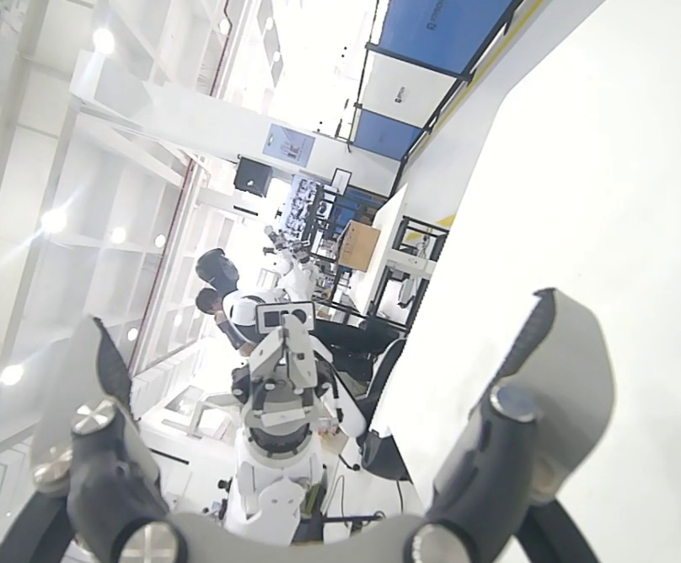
Prompt: Find the distance between the point at (x=203, y=433) and the camera. (in metres)
Response: 5.37

Prompt: Taking depth into account, what's the distance between the point at (x=40, y=307) and the point at (x=476, y=117) (metres)?
Response: 4.98

Prompt: Given the point at (x=232, y=92) and the point at (x=568, y=47), return the one closer to the camera.
Response: point at (x=568, y=47)

Prompt: Measure the point at (x=232, y=92) to the point at (x=158, y=265), straight line. (in metres)
Response: 2.99

